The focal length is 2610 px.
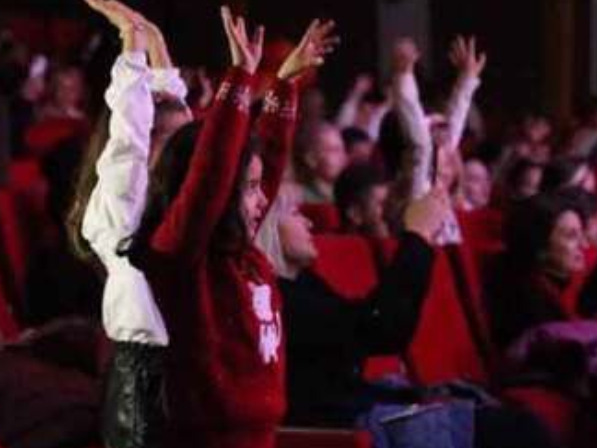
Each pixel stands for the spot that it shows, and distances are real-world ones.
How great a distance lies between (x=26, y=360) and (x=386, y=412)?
0.71m

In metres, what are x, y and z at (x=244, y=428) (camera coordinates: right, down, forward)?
(-0.09, 0.32, 4.09)

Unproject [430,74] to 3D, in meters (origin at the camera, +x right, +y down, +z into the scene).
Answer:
(0.70, -0.80, 13.97)

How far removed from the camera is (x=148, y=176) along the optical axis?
443cm

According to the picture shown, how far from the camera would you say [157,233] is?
13.3ft

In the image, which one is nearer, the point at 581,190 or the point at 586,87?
the point at 581,190

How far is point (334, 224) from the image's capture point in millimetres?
7082

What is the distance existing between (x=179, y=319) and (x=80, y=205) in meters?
0.58

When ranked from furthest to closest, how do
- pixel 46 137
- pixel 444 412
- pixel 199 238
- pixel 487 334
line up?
pixel 46 137
pixel 487 334
pixel 444 412
pixel 199 238

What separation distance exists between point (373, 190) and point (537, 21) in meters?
7.40

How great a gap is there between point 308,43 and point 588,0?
34.2 feet

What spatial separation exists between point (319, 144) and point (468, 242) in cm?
54

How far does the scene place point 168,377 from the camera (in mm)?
4119

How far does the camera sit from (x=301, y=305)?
4845 mm

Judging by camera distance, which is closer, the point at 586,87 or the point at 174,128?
the point at 174,128

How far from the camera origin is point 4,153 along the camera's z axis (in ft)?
25.9

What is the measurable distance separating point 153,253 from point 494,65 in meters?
10.2

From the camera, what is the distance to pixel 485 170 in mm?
8768

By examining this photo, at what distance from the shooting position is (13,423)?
473 cm

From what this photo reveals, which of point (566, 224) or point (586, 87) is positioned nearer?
point (566, 224)

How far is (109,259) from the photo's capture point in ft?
14.5

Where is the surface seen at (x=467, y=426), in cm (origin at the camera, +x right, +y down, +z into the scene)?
(33, 40, 515)

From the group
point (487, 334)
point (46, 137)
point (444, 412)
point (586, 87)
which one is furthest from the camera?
point (586, 87)
